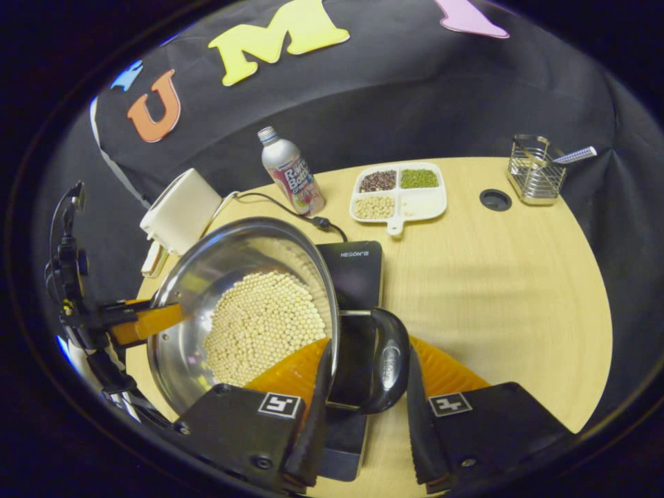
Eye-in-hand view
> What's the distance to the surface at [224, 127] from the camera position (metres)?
It's 0.382m away.
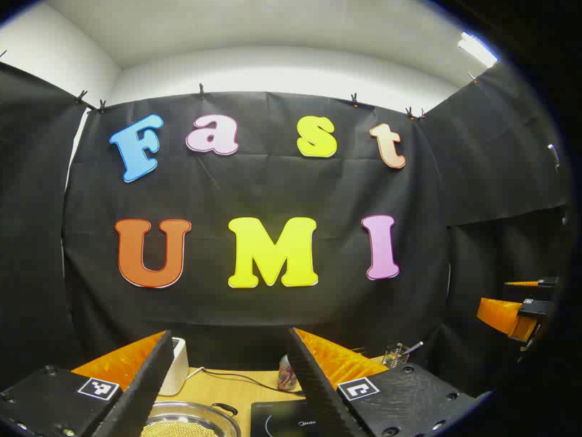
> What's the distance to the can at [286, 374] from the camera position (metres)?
It's 0.484m away.
